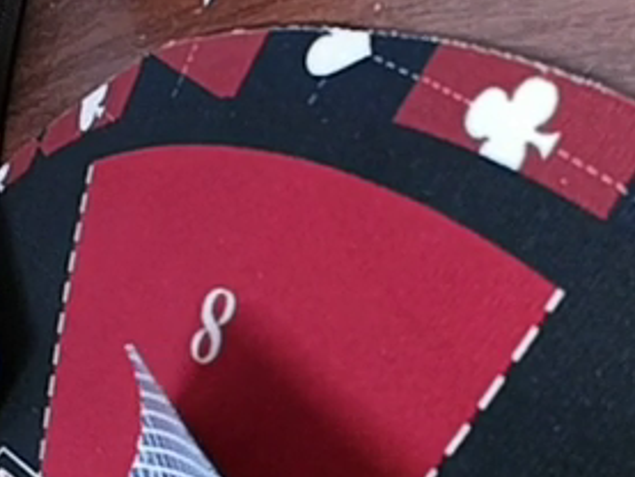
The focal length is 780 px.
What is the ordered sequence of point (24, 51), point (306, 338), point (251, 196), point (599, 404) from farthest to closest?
point (24, 51)
point (251, 196)
point (306, 338)
point (599, 404)

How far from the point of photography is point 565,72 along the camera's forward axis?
0.107 meters

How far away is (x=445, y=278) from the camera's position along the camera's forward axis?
107mm

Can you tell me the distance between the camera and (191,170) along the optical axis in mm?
160

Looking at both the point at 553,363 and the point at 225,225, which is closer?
the point at 553,363

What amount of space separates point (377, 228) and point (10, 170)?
157 millimetres

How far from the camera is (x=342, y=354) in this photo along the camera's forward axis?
0.116 m

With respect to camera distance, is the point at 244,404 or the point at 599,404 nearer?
the point at 599,404

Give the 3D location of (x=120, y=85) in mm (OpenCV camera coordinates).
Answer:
(-50, -40, 193)

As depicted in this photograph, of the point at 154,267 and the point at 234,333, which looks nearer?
the point at 234,333

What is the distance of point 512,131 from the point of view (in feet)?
0.352

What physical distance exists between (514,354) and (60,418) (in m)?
0.114

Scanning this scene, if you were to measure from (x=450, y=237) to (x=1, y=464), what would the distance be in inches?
5.52

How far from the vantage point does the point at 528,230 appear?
0.101 metres

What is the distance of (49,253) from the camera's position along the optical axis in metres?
0.196

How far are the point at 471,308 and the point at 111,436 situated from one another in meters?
0.087

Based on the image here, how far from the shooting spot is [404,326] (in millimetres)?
110

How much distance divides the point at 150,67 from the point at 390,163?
84 millimetres

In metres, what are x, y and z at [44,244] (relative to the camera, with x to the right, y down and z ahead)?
(-0.072, 0.000, 0.199)

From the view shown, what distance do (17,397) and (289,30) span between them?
11.5 centimetres

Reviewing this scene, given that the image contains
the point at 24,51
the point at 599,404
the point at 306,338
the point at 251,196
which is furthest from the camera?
the point at 24,51

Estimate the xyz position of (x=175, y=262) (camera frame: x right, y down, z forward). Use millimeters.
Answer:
(-28, 5, 154)

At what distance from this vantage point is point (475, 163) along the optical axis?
0.360 feet
